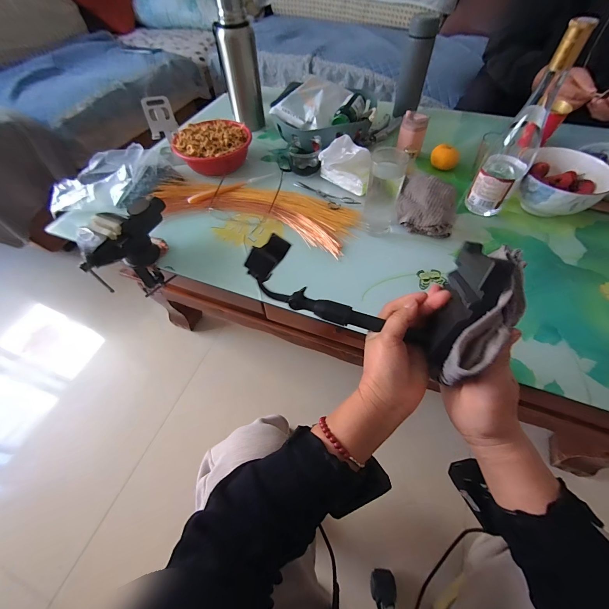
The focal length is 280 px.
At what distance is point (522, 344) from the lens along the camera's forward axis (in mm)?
402

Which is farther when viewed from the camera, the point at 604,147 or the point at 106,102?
the point at 106,102

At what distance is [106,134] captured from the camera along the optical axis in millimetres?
1073

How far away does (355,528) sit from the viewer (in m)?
0.682

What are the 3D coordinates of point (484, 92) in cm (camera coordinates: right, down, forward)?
(58.7, -69.3, 92.9)

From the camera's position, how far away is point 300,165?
2.083ft

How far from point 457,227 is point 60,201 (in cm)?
80.3

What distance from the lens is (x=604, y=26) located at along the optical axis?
71.2cm

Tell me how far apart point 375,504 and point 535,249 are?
0.671 meters

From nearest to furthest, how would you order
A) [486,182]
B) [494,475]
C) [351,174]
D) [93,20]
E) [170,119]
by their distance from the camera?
[494,475] < [486,182] < [351,174] < [170,119] < [93,20]

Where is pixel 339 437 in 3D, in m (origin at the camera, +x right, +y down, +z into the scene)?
(0.034, 0.128, 0.275)

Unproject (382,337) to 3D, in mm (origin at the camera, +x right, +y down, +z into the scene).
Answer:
(81, 35, 296)

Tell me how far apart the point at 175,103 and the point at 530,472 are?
1646 mm

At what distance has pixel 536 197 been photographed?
19.97 inches

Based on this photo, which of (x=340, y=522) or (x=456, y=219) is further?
(x=340, y=522)

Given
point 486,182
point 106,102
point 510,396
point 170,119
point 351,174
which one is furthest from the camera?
point 106,102

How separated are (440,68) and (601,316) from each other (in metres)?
1.163

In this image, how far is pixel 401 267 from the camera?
501 mm

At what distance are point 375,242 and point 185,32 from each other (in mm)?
1723

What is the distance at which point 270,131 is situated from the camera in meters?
0.804

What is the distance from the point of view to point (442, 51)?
1.144 m

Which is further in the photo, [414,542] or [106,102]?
[106,102]

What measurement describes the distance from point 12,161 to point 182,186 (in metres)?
0.683
